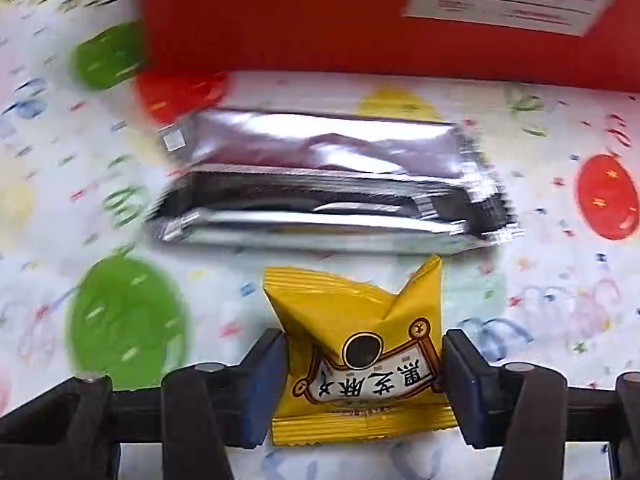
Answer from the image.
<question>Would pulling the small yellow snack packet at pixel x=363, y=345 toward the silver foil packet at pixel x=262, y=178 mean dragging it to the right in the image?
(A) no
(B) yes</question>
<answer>(A)</answer>
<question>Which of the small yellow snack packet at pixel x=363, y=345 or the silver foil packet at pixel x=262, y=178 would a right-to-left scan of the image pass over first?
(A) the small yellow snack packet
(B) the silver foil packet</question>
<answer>(A)</answer>
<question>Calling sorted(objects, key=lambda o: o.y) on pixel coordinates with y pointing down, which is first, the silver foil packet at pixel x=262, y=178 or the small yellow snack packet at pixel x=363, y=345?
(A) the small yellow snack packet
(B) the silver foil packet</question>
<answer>(B)</answer>
